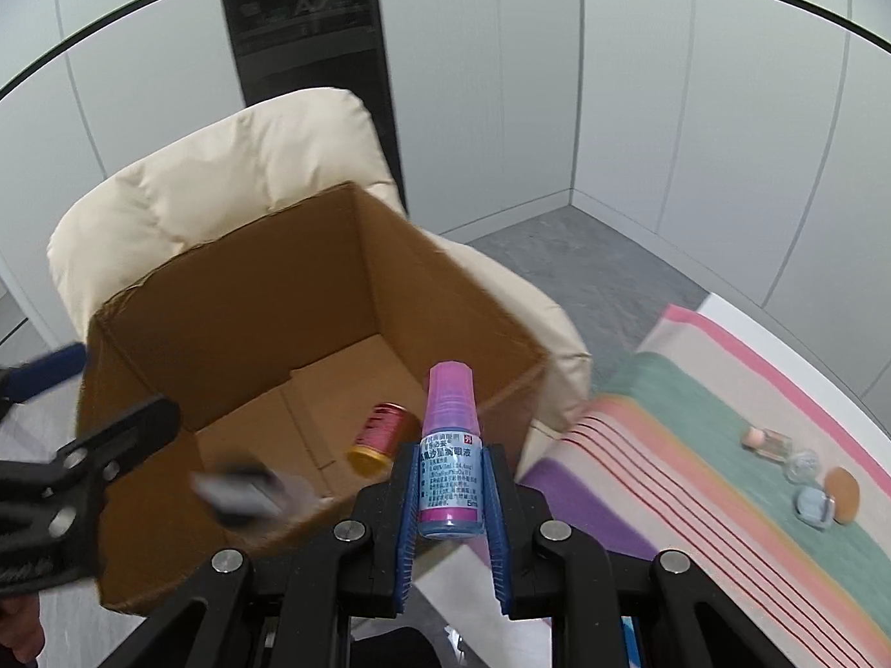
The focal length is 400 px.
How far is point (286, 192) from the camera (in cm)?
49.9
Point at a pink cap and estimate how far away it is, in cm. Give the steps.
Pixel: (451, 392)
Edge pixels: (427, 399), (474, 398)
Size in the image = sqrt((474 - 427)^2 + (399 - 398)^2) = 47 px
Real size ≈ 1.6 cm
Depth = focal length * real size / size in the image = 400 * 1.6 / 47 = 13.6 cm
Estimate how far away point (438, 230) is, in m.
1.29
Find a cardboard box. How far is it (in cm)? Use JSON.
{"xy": [322, 311], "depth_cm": 44.2}
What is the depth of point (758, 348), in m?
0.41
